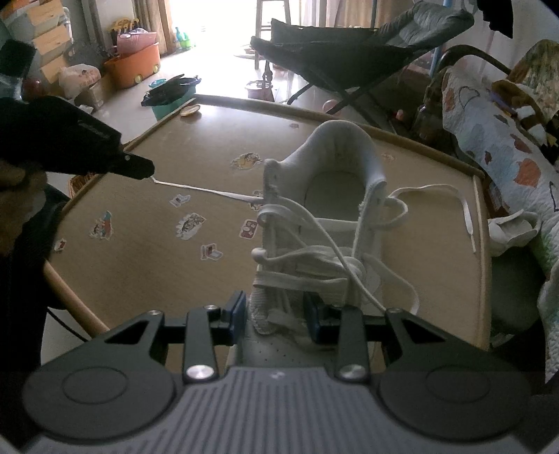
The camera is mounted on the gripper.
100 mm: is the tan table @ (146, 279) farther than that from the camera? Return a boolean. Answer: true
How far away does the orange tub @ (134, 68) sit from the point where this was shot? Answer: 1613 mm
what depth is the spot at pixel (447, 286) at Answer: 189 mm
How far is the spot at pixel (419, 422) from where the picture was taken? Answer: 35 mm
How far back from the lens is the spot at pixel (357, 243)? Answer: 118 mm
